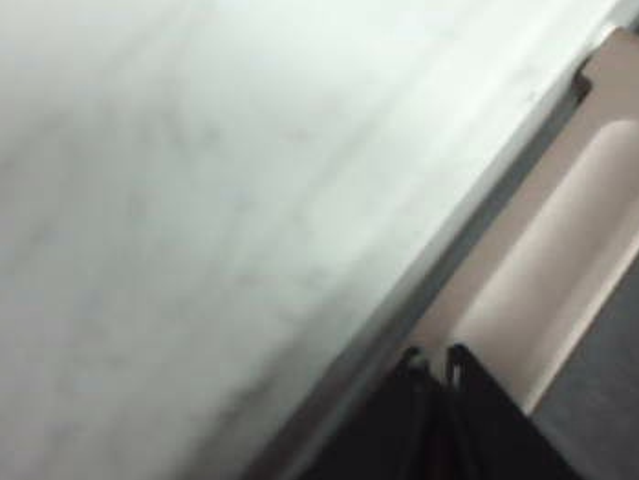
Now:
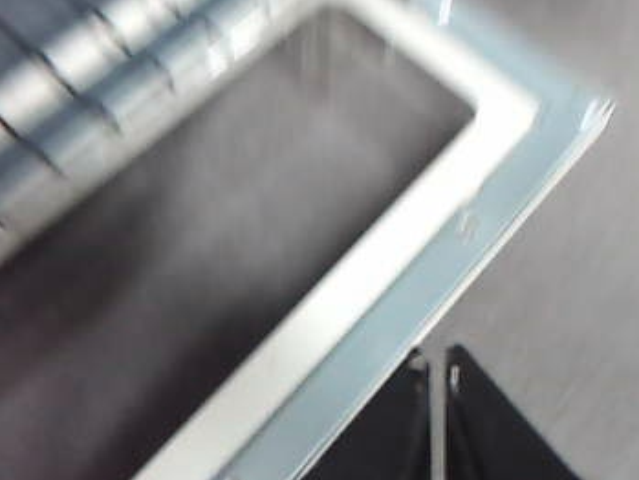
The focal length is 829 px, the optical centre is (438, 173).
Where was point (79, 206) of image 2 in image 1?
out of view
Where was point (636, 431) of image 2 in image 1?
out of view
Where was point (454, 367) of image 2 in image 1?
on the gripper
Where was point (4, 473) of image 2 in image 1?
out of view
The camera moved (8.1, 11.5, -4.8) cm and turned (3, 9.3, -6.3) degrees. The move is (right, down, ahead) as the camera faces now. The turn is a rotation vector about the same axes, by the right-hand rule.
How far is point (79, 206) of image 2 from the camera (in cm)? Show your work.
Same point in image 1: out of view, so can't triangulate
Estimated depth: about 33.7 cm
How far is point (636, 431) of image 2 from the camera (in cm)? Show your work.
Same point in image 1: out of view, so can't triangulate
Estimated depth: about 32.8 cm
